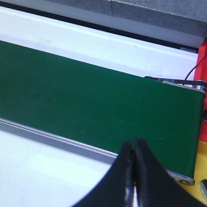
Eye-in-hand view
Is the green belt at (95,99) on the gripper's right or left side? left
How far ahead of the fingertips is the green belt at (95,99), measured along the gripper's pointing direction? around 233 millimetres
